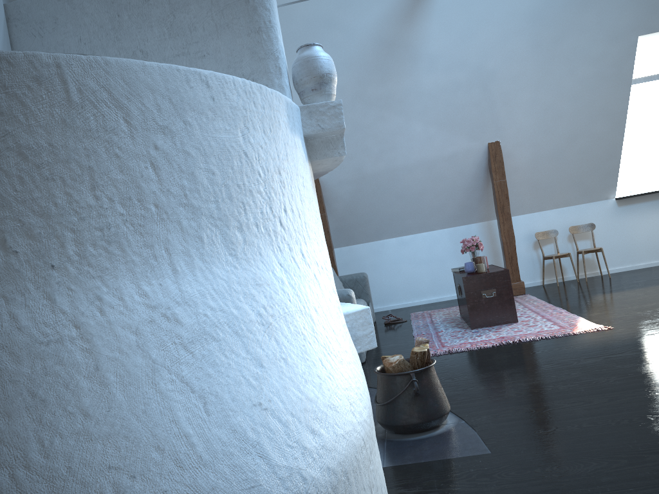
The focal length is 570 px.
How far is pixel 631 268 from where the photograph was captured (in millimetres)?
7363

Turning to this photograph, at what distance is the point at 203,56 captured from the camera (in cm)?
246

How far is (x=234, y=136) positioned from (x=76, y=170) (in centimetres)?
54

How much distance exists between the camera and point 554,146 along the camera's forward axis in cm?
685

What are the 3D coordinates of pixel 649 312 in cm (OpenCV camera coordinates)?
(258, 53, 461)

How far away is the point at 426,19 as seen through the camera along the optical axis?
5821 mm

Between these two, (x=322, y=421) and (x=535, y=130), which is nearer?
(x=322, y=421)

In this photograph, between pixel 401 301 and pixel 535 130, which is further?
pixel 401 301

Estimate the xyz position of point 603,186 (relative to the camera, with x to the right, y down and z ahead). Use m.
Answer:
(3.49, -0.76, 7.25)

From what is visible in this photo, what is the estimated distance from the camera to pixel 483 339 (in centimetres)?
468

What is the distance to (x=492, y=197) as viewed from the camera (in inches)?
288

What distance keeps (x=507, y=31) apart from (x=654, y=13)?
4.89 feet

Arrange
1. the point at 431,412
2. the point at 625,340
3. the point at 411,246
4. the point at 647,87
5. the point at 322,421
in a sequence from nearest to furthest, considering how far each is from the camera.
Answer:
the point at 322,421 → the point at 431,412 → the point at 625,340 → the point at 411,246 → the point at 647,87

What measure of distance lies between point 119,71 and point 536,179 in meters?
6.42

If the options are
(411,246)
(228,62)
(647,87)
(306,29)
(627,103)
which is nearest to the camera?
(228,62)

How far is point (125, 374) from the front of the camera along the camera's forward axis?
1.35 metres

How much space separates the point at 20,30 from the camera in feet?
8.39

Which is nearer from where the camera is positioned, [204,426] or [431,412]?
[204,426]

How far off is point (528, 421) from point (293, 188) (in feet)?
5.17

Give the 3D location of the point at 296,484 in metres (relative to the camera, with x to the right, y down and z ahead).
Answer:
(-0.08, 0.55, 1.33)

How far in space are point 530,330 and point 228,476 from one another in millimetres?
3949

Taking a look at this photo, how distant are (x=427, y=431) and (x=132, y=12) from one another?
237 centimetres

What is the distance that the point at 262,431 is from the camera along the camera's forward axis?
139cm
